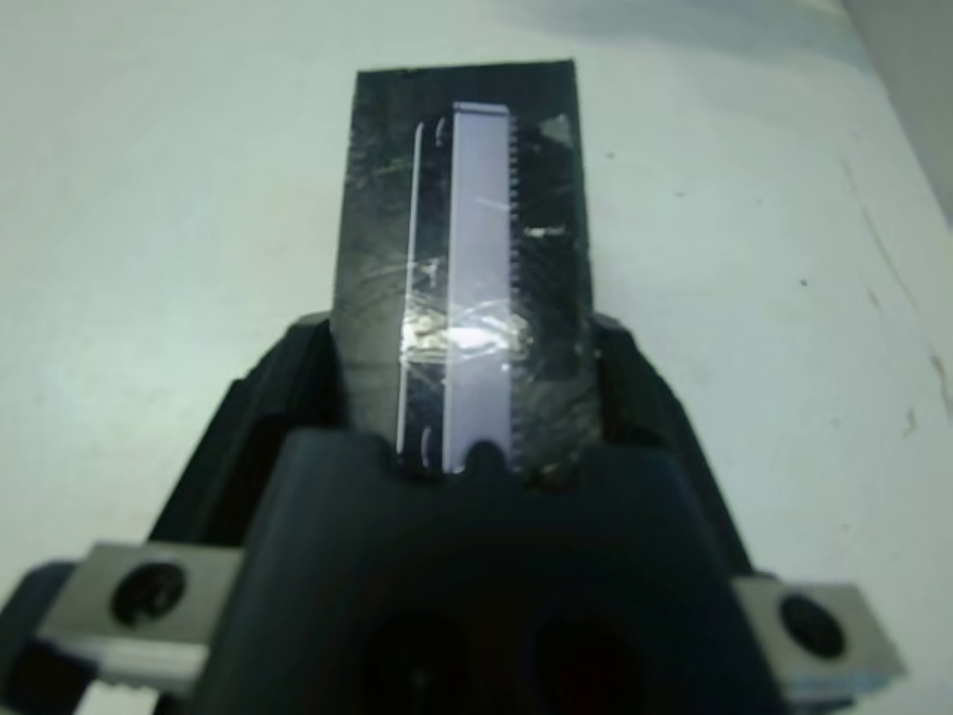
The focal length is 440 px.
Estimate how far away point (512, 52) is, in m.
0.20
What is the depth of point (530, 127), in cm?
10.8
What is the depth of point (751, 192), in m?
0.19
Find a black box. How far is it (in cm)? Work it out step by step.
Position in the image: (462, 316)
Endpoints: (336, 281), (587, 263)
Apparent size = sqrt((587 - 336)^2 + (281 - 263)^2) = 252 px
Actual size ≈ 5.7 cm
Distance from the camera = focal length * actual size / apparent size = 440 * 5.7 / 252 = 10.0 cm
